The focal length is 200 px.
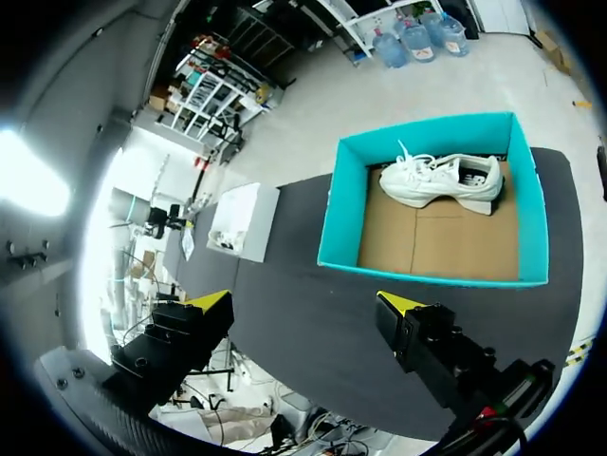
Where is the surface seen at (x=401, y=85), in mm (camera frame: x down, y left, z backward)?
(-1339, -928, -1428)

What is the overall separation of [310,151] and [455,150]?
183.3cm

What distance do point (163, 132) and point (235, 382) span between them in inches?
208.63

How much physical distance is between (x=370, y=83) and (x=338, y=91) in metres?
0.459

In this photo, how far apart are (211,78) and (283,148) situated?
1913 mm

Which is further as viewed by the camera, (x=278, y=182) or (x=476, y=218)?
(x=278, y=182)

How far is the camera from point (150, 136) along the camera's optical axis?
11.209 ft

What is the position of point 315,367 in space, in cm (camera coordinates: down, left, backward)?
(39.8, -2.8, -45.7)

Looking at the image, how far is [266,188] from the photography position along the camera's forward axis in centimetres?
75.3

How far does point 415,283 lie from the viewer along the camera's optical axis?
371 millimetres

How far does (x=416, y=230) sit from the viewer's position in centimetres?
40.1

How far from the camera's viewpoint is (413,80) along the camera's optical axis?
1.344m

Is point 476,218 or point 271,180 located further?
point 271,180

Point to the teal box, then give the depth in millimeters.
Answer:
(432, 271), 353 millimeters

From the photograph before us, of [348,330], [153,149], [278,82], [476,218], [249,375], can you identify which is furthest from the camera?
[153,149]

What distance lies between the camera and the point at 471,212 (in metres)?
0.318

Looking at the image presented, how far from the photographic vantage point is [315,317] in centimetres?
51.5

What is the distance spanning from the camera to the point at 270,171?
96.69 inches
